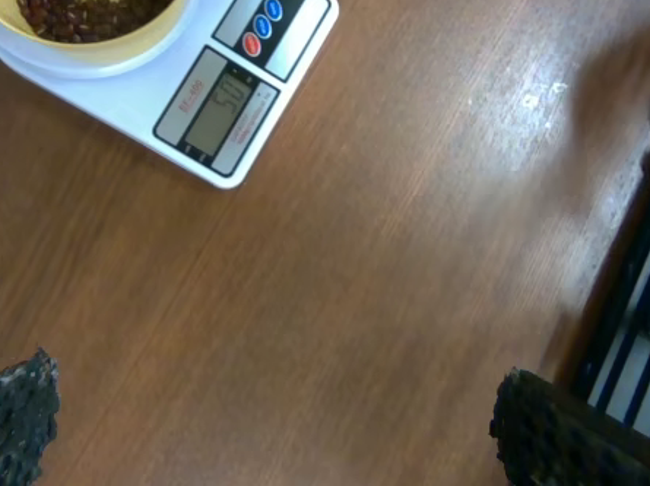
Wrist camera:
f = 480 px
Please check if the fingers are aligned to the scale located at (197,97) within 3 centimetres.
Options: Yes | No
No
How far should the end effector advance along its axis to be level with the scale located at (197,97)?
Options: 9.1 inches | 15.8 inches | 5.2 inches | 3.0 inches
9.1 inches
